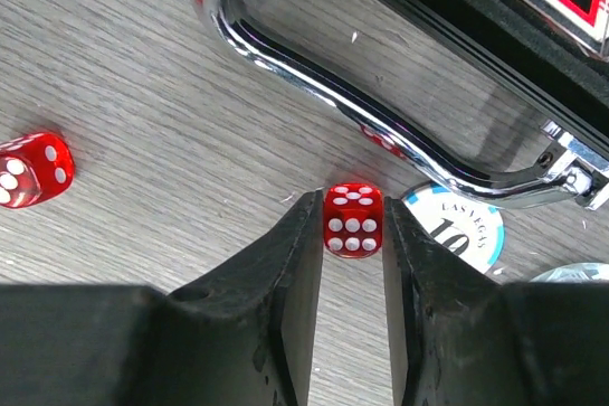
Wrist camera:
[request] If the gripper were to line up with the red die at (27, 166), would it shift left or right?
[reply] left
